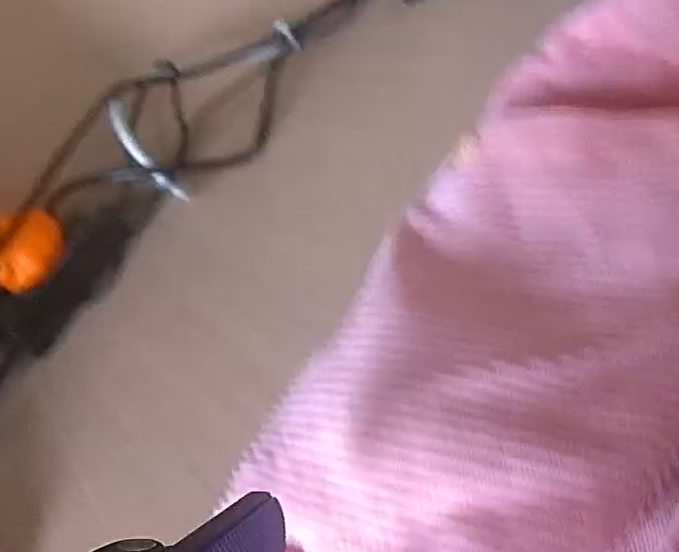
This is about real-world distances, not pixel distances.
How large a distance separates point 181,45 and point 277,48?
74 millimetres

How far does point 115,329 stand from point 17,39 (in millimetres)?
220

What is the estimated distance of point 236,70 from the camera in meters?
0.56

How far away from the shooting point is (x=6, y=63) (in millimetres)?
479

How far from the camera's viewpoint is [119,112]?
0.46 m

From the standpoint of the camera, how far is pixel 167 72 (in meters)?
0.49

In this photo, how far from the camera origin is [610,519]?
14.6cm

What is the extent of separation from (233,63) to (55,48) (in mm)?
131

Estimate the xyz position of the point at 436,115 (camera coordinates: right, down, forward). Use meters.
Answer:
(0.051, -0.087, 0.402)

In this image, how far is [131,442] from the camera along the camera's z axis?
0.35 m

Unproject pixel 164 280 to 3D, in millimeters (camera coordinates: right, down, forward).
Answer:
(-105, 1, 446)

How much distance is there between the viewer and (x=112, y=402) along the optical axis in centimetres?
38.7

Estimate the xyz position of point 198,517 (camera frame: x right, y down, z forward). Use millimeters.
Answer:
(-59, 95, 290)

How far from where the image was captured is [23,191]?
1.675 ft

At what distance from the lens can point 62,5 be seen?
488mm

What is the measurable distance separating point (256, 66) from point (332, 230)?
0.751ft
